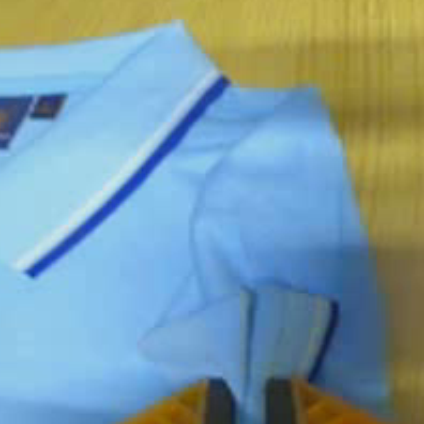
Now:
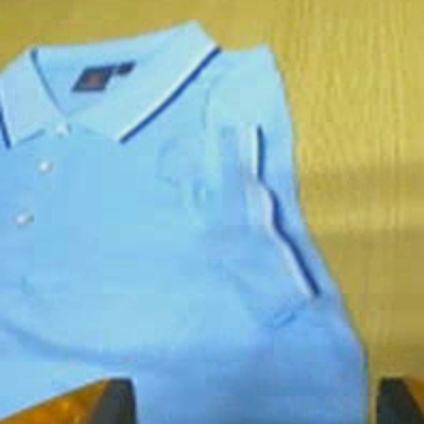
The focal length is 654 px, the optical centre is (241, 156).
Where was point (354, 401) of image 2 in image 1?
out of view
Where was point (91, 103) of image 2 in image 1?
out of view
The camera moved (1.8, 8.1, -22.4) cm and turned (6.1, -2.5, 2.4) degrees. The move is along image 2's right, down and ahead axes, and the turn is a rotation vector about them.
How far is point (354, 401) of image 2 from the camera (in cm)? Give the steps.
Same point in image 1: out of view, so can't triangulate
Depth by eye ~ 26.0 cm
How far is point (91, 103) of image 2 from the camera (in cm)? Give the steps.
Same point in image 1: out of view, so can't triangulate
Depth by eye ~ 44.9 cm
